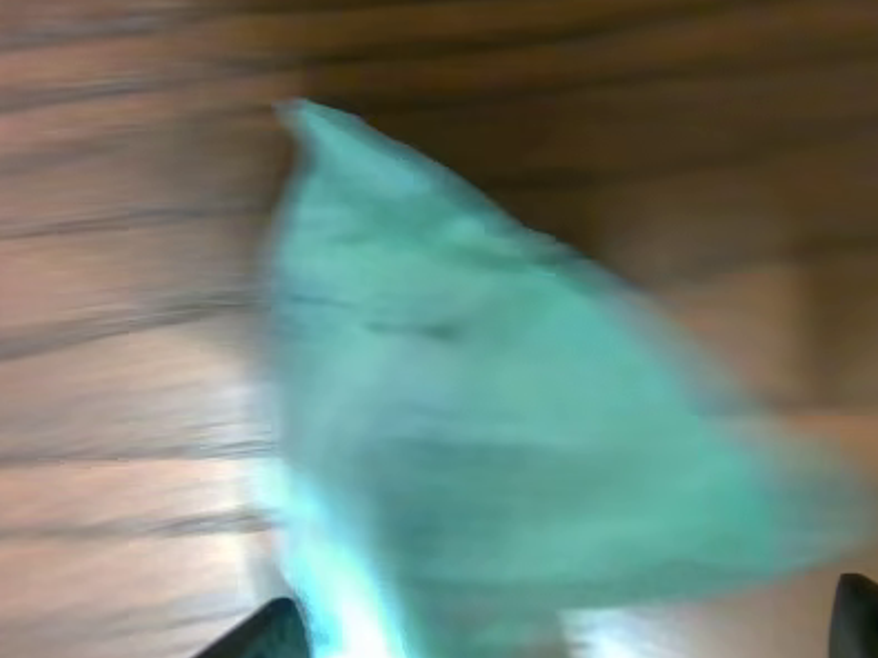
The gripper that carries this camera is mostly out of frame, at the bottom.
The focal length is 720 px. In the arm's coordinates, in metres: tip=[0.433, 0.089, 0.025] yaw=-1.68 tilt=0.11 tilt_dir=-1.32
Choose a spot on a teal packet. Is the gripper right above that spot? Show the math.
Teal packet: pixel (507, 485)
Where the gripper would land: (529, 508)
Gap right in the picture ≈ -0.004 m
Gap up in the picture ≈ 0.005 m
Picture right, in the arm's axes = (cos(yaw), sin(yaw)) = (cos(-1.68), sin(-1.68)) = (-0.109, -0.994)
Picture up, in the arm's axes = (-sin(yaw), cos(yaw)) = (0.994, -0.109)
Move = gap right × picture right + gap up × picture up = -0.004 × (-0.109, -0.994) + 0.005 × (0.994, -0.109) = (0.005, 0.003) m
Target = tip + move = (0.433, 0.089) + (0.005, 0.003) = (0.438, 0.092) m
Length of the move = √(0.005² + 0.003²) = 0.006 m
Lined up (within 0.02 m)? 0.006 < 0.02, so yes
